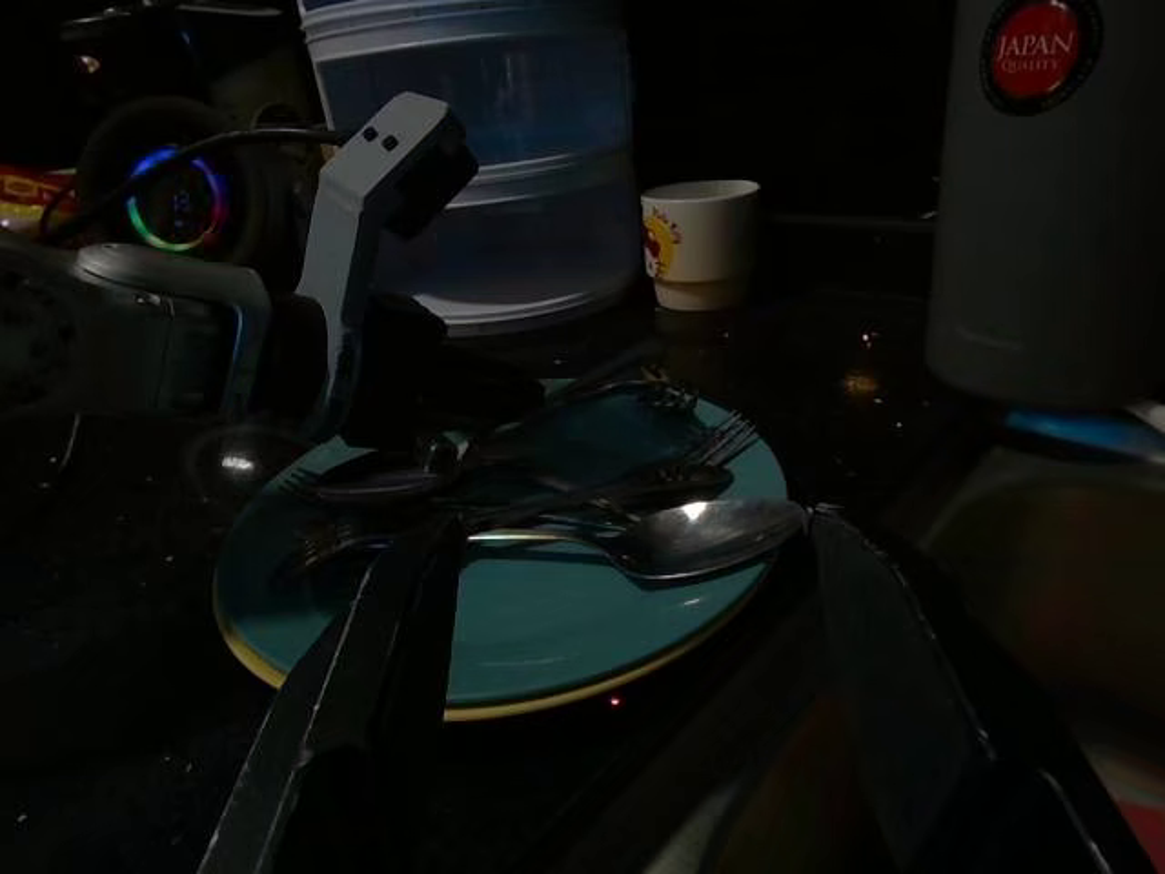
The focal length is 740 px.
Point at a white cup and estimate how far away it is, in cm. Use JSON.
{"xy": [698, 223], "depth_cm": 50.7}
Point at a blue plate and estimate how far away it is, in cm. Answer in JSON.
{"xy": [556, 629], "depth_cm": 23.1}
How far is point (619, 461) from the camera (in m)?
0.326
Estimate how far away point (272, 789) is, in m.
0.063
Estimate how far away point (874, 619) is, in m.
0.089
